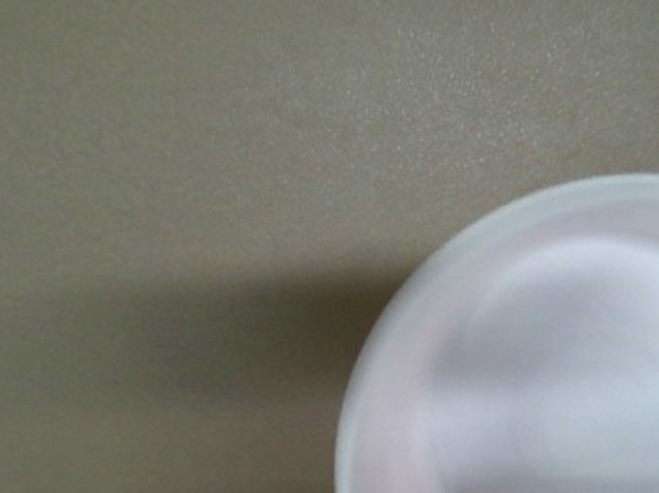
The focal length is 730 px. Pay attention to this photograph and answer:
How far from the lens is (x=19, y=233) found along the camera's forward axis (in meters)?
0.198

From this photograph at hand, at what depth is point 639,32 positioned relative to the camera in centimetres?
17.2

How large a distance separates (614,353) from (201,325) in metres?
0.104

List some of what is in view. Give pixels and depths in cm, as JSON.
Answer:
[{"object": "pink bowl", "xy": [650, 432], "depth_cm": 16.5}]

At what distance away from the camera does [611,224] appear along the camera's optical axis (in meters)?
0.161

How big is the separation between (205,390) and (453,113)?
9.5cm

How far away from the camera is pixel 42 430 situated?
200 millimetres

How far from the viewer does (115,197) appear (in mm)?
194

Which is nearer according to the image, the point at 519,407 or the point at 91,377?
the point at 519,407

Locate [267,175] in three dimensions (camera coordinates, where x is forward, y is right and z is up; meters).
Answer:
(0.187, -0.015, 0.018)

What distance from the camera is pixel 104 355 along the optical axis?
0.645ft

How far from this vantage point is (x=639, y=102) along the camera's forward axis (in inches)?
6.78

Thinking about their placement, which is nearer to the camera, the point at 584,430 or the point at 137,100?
the point at 584,430

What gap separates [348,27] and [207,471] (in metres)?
0.119

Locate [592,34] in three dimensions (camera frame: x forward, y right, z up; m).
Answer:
(0.173, 0.064, 0.052)

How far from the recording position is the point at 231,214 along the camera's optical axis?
0.189m

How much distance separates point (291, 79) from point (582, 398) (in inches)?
4.17
